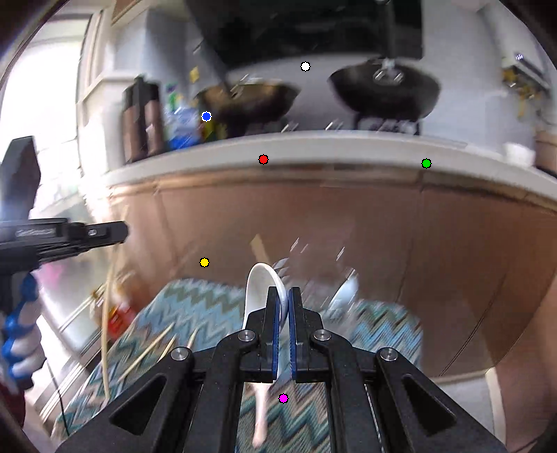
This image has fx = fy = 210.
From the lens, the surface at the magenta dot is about 0.259 metres away.
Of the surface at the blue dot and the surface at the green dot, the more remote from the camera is the surface at the blue dot.
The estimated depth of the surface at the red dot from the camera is 0.348 metres.
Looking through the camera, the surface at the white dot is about 0.690 metres away.
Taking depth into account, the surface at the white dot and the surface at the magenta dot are 1.059 metres apart.
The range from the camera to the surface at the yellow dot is 0.512 metres.
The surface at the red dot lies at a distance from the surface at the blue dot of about 0.391 metres.
